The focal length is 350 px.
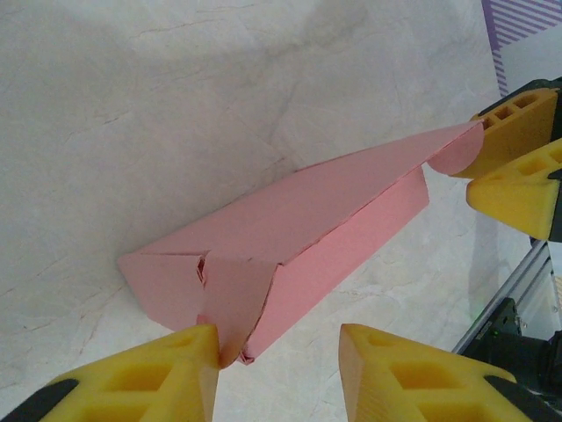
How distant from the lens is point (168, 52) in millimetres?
222

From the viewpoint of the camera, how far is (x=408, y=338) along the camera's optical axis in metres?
0.360

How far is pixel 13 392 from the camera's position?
0.541 feet

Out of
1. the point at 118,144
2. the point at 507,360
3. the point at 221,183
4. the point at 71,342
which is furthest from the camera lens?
the point at 507,360

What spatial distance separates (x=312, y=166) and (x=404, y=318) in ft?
0.650

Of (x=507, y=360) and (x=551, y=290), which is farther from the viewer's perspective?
(x=551, y=290)

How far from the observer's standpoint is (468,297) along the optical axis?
446mm

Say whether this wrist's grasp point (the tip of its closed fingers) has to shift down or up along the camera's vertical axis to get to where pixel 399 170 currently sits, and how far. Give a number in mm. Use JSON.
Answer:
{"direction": "up", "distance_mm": 52}

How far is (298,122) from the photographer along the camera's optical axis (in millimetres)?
286

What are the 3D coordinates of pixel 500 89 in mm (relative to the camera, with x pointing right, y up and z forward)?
(389, 213, 592)

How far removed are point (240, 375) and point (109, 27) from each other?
0.237m

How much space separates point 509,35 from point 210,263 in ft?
2.324

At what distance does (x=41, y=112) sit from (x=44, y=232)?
6.3cm

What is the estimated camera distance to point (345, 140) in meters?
0.320

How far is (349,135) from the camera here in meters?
0.324

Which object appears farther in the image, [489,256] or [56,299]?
[489,256]

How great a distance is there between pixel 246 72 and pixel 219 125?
0.050 meters

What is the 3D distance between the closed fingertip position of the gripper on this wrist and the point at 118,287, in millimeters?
138

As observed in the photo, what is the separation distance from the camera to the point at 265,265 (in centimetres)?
9.1

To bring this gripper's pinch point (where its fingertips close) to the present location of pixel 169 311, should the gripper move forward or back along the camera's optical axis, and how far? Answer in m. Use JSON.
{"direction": "forward", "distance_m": 0.069}

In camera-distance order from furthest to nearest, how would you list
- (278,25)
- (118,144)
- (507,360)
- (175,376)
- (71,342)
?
1. (507,360)
2. (278,25)
3. (118,144)
4. (71,342)
5. (175,376)

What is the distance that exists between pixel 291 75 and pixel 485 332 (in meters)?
0.416

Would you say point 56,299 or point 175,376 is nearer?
point 175,376

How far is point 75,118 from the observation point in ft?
0.617

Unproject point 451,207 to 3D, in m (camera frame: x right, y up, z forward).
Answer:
(0.222, 0.005, 0.433)

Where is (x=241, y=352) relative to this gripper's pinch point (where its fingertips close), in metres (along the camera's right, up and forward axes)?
(-0.010, -0.004, 0.003)

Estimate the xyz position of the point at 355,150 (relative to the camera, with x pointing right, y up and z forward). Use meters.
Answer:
(0.075, 0.058, 0.327)
